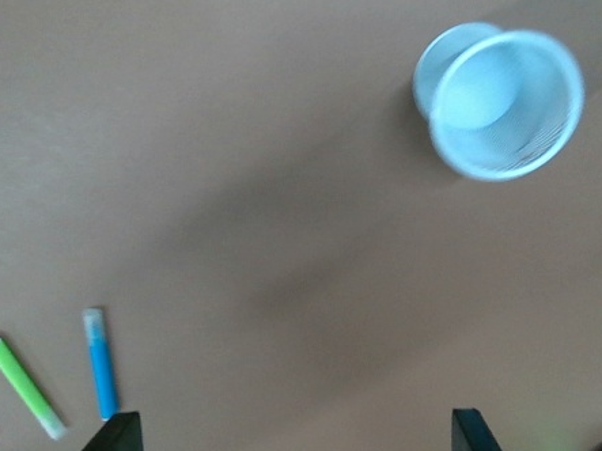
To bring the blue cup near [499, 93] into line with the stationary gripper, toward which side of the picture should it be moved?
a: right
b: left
b
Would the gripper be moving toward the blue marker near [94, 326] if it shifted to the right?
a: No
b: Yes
a
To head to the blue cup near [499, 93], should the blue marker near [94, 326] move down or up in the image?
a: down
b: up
b
